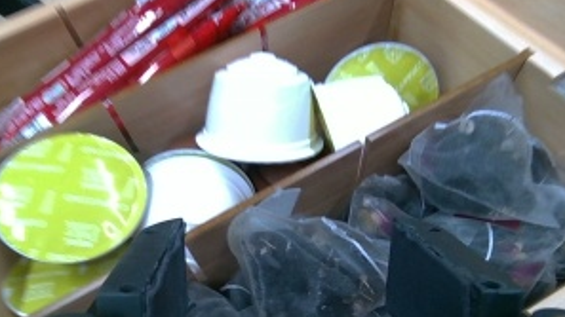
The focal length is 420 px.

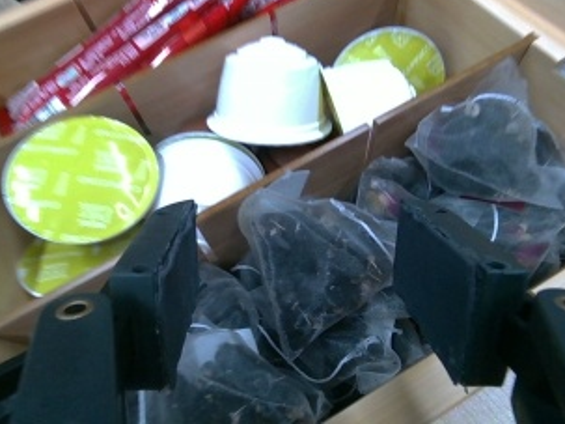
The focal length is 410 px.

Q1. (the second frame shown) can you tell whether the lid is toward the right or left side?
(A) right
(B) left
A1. (B)

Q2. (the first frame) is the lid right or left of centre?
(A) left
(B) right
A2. (A)

